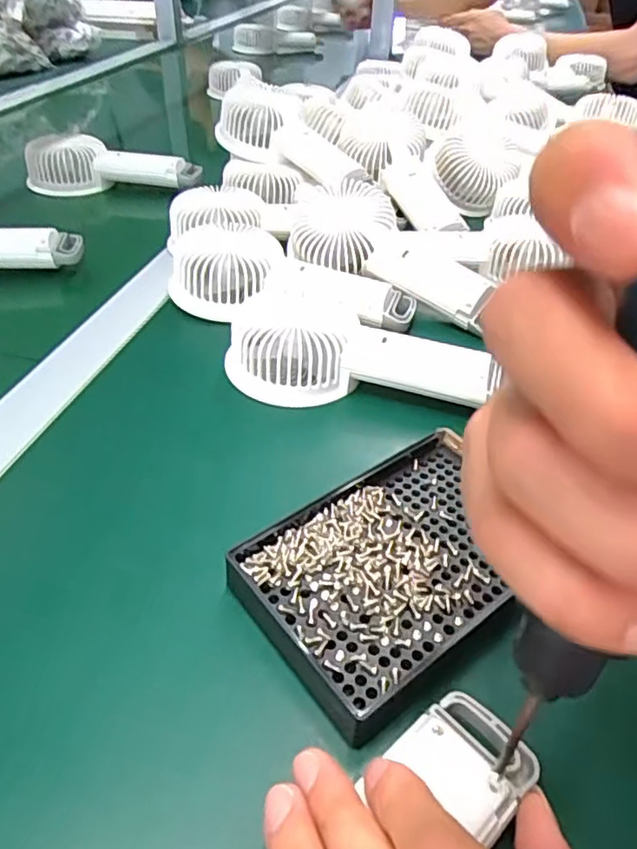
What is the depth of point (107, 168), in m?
0.60
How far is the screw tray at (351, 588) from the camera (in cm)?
27.3
